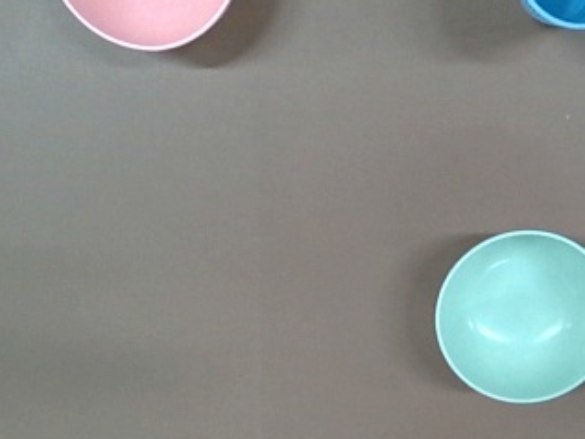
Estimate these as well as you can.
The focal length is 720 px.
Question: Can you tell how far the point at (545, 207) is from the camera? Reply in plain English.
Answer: It's about 21.5 inches away.

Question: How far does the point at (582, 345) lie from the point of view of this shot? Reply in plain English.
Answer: 20.5 inches.

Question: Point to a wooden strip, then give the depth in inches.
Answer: I can't tell, because I don't see any wooden strip.

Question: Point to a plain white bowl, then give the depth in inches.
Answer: I don't see the plain white bowl anywhere in the frame.

